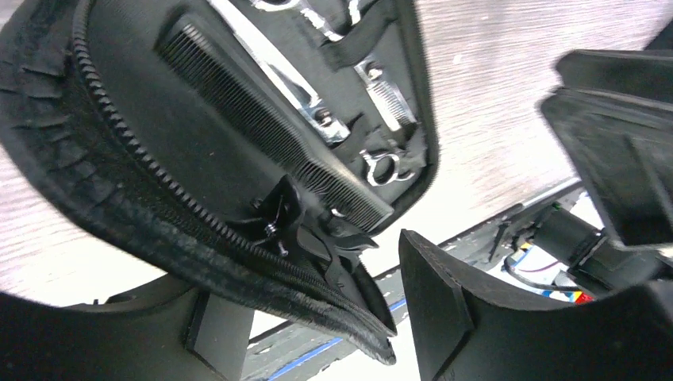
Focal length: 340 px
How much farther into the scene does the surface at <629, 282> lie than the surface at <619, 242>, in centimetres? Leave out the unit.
21.6

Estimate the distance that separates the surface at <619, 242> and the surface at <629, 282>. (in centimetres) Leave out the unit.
29.9

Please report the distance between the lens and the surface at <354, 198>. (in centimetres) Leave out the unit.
22.0

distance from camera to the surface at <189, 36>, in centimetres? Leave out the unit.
12.6

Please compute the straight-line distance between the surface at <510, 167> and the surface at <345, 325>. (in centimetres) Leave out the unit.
30.6

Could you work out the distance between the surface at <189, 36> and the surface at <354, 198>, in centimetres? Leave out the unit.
13.0

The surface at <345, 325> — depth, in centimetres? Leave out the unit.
11.3

